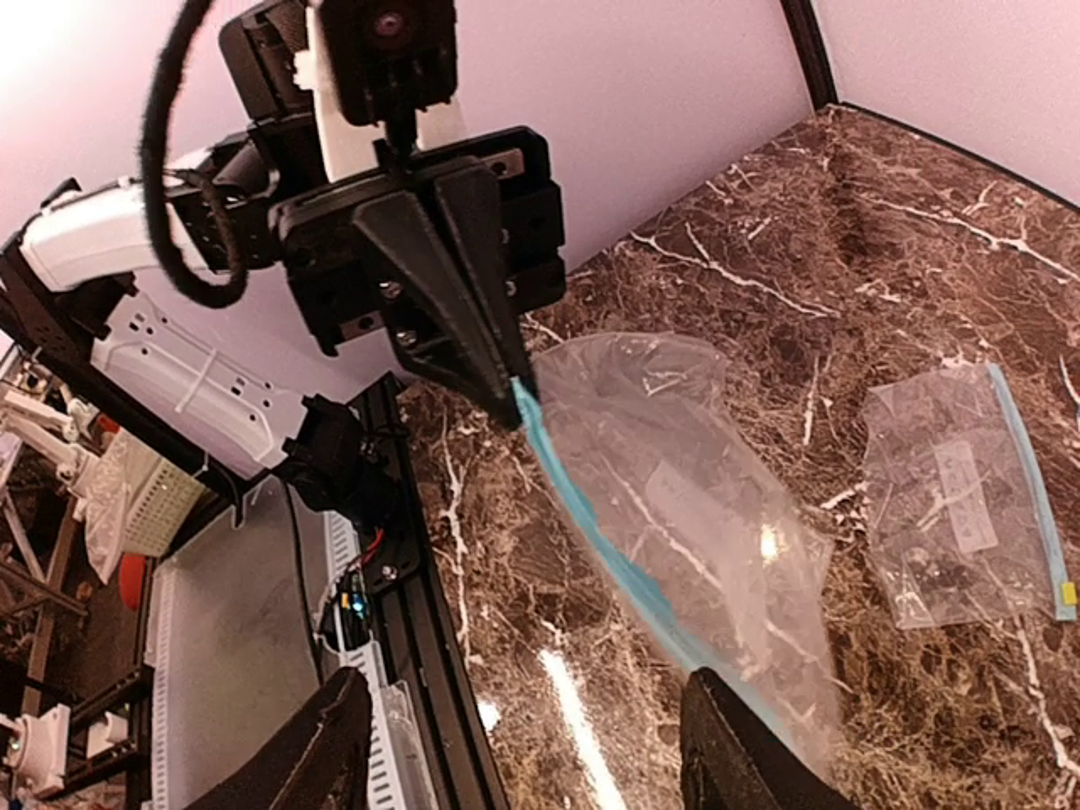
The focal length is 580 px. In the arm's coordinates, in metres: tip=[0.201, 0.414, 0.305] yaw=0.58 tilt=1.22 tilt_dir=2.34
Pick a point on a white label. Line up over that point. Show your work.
White label: pixel (962, 488)
Spot straight below the gripper: (755, 770)
Gap right in the image ≈ 0.182 m
Gap up in the image ≈ 0.141 m
Image right, in the arm's axes = (cos(yaw), sin(yaw)) = (cos(0.58), sin(0.58)) = (0.836, 0.548)
Image up, in the arm's axes = (-sin(yaw), cos(yaw)) = (-0.548, 0.836)
Move = gap right * image right + gap up * image up = 0.182 * (0.836, 0.548) + 0.141 * (-0.548, 0.836) = (0.075, 0.218) m
New position = tip + move = (0.201, 0.414) + (0.075, 0.218) = (0.276, 0.632) m
Length of the move = sqrt(0.075^2 + 0.218^2) = 0.231 m
Lined up already (within 0.02 m)? 0.231 >= 0.02, so no
